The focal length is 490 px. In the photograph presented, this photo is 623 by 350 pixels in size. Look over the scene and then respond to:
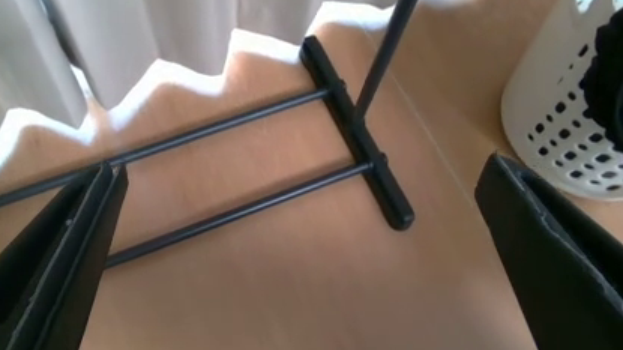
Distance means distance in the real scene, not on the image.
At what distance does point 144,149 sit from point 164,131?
0.196 feet

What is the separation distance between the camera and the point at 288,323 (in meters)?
0.758

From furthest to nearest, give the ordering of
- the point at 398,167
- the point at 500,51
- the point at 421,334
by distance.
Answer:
the point at 500,51, the point at 398,167, the point at 421,334

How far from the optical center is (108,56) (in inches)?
29.59

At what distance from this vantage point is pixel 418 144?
3.061ft

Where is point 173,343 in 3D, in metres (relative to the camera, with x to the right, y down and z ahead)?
(-0.211, 0.255, 0.720)

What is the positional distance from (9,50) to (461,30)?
0.856m

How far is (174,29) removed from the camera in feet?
2.635

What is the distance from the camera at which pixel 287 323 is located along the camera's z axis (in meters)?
0.757

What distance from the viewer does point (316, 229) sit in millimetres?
832

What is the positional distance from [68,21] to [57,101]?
17.7 cm

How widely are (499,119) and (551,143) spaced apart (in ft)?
0.490

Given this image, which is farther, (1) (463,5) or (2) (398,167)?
(1) (463,5)

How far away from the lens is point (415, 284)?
0.813m

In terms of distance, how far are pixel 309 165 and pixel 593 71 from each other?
442 millimetres

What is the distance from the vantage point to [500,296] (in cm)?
82.3

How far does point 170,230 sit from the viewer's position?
79.4 cm

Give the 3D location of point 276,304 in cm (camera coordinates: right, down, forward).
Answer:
(-5.6, 20.3, 76.8)

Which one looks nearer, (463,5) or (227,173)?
(227,173)

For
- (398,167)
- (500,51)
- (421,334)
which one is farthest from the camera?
(500,51)

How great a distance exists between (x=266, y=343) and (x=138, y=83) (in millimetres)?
526

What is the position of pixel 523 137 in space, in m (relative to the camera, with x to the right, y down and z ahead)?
(0.368, -0.066, 0.905)
